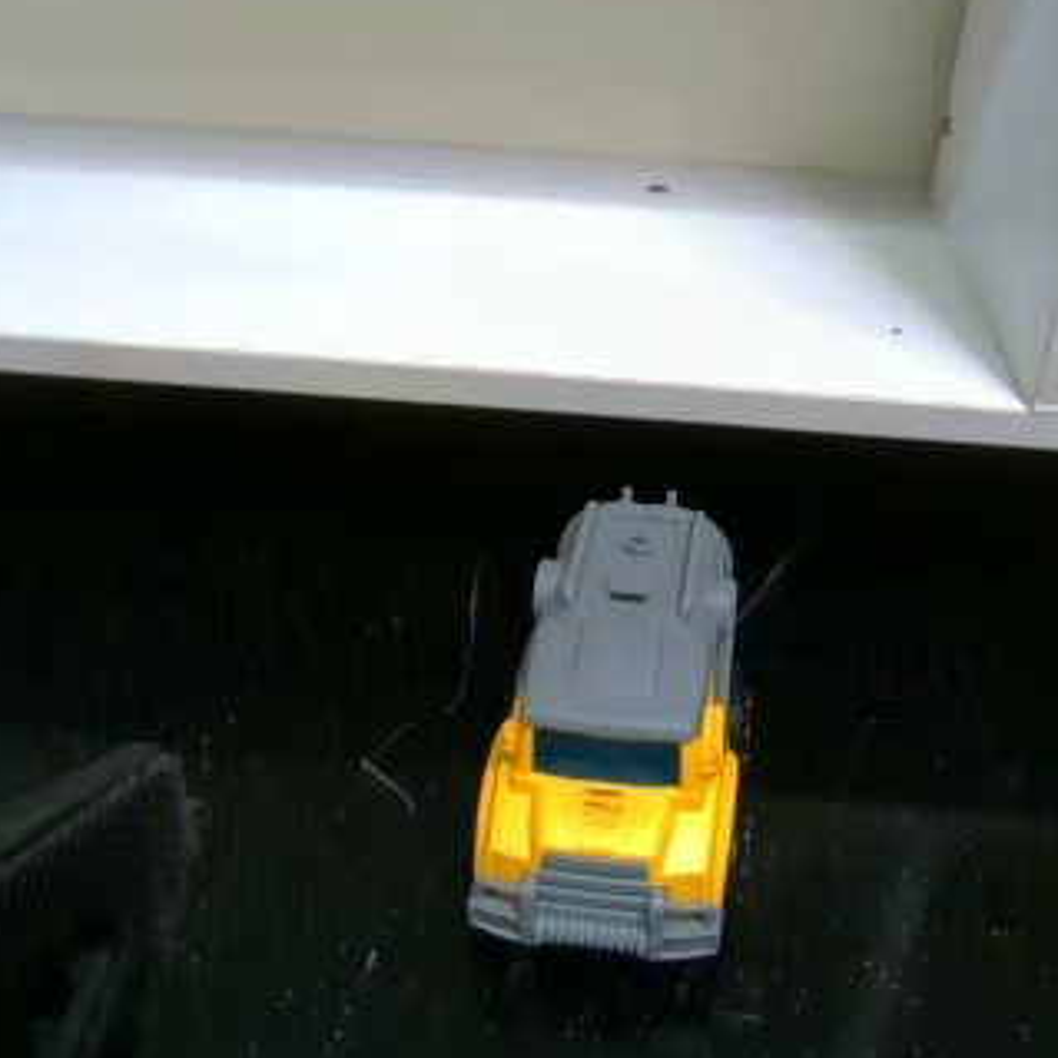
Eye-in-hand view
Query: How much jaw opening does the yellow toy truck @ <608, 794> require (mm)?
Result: roughly 53 millimeters
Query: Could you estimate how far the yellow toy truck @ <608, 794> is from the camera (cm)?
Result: roughly 23.5 centimeters
